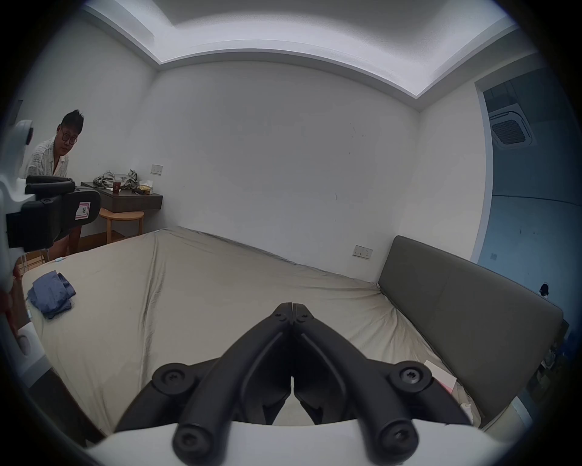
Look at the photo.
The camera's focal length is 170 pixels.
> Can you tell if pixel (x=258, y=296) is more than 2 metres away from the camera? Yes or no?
no
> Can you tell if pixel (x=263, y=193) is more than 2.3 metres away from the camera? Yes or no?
no
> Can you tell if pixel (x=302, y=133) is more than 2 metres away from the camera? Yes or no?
no
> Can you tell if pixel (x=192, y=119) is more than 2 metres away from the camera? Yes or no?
no
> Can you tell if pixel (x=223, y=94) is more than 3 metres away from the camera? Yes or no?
no
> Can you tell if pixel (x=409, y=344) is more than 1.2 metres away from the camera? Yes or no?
no
